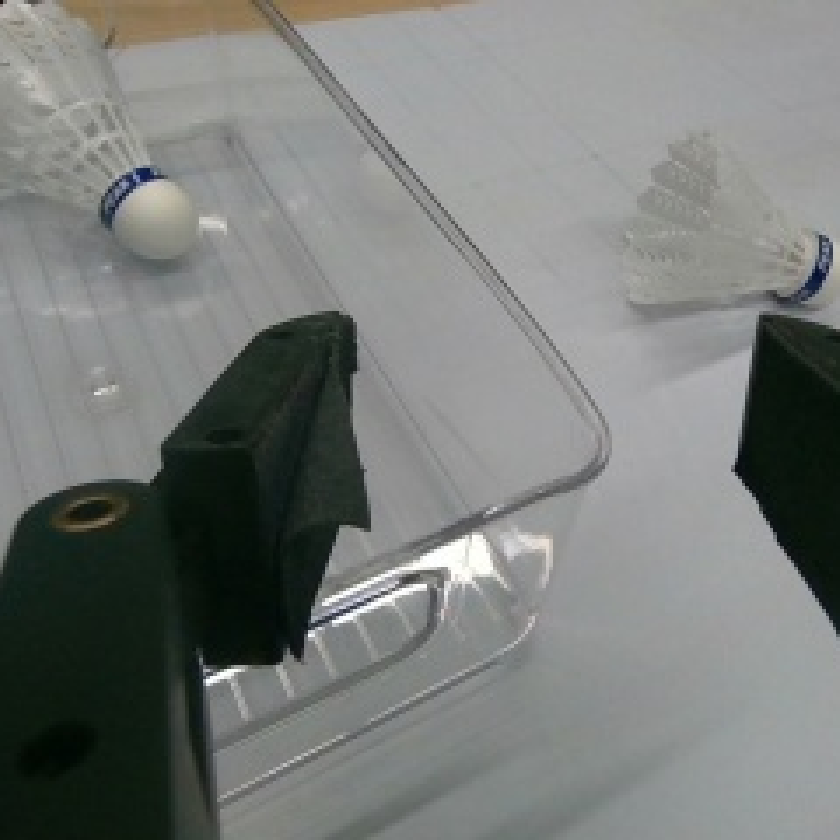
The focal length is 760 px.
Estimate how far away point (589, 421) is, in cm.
13.6
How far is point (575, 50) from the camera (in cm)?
39.5
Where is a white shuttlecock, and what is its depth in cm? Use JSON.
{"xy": [22, 113], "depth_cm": 22.6}
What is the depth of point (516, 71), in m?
0.37
